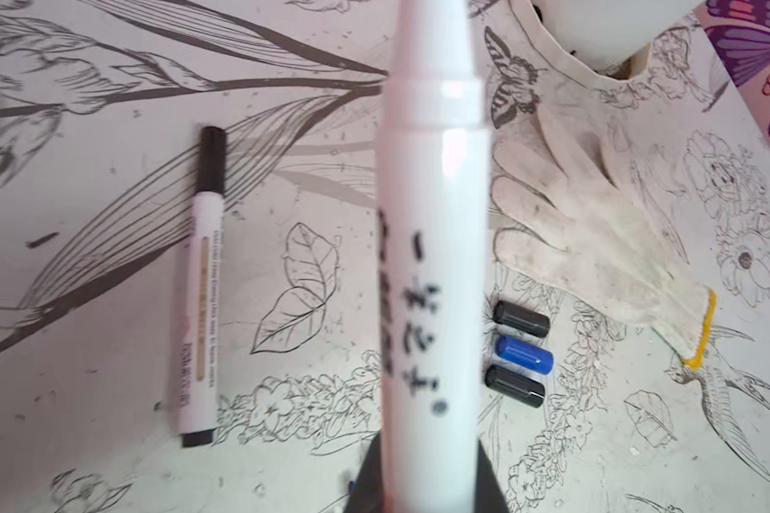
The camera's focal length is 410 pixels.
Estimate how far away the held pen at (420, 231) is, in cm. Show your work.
True span ≈ 1.3 cm
Endpoints: (379, 231), (487, 232)
Apparent span = √((487 - 379)² + (232 - 231)²) = 108 px
Distance = focal length × true span / apparent span = 410 × 1.3 / 108 = 4.9 cm
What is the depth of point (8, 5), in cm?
19.6
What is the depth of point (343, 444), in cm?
19.9
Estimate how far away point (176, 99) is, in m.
0.216
